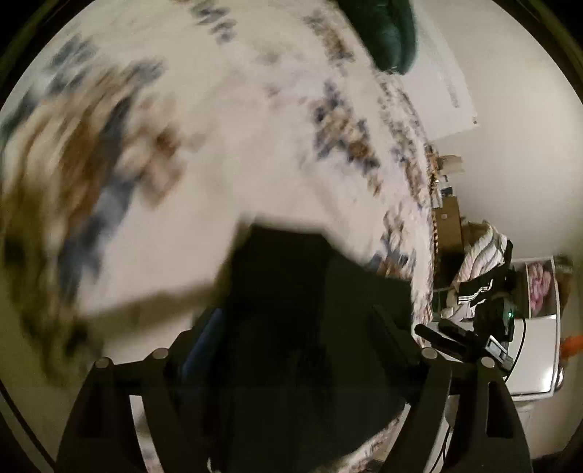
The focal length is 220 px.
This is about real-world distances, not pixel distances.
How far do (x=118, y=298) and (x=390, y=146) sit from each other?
1.975 feet

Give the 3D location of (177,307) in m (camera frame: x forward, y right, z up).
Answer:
(0.139, -0.082, -0.043)

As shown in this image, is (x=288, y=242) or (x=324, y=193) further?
(x=324, y=193)

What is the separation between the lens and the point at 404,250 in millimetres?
478

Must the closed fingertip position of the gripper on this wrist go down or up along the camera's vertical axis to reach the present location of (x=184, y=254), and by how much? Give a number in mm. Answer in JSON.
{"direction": "up", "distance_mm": 29}

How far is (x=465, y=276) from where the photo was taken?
137.9cm

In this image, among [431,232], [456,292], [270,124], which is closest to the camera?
[270,124]

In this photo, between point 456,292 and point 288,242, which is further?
point 456,292

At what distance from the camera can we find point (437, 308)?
1.620 m

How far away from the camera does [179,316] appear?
0.140 m

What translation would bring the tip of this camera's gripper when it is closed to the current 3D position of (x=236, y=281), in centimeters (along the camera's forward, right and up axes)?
(4.1, -4.4, 0.7)

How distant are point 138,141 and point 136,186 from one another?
36 millimetres

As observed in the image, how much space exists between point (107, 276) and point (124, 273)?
0.012 meters

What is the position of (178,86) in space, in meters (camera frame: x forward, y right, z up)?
(0.137, -0.098, 0.139)

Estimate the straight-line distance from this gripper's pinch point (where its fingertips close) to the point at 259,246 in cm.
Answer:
7.2

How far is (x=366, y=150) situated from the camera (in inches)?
14.68

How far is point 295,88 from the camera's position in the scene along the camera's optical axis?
0.799ft

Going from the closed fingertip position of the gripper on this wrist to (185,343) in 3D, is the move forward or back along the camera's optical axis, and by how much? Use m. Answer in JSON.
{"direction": "back", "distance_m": 0.056}

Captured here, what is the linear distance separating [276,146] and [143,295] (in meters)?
0.186

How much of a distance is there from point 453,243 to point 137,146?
2.149 metres

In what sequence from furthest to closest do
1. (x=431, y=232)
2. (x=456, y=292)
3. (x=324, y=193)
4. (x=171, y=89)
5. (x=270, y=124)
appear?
(x=456, y=292)
(x=431, y=232)
(x=324, y=193)
(x=270, y=124)
(x=171, y=89)

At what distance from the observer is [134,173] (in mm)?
120

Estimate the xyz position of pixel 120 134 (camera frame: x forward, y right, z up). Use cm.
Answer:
(10.8, -12.3, 8.1)

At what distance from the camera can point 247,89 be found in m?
0.190

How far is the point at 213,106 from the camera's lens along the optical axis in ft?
0.535

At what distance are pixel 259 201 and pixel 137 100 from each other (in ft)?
0.475

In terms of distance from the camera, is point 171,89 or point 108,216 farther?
point 171,89
